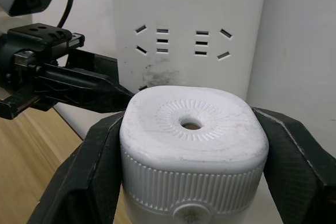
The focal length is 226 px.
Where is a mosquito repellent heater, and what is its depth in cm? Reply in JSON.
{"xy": [193, 146], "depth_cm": 7.3}
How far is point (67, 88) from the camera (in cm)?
15.3
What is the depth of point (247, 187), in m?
0.073
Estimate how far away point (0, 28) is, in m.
0.154
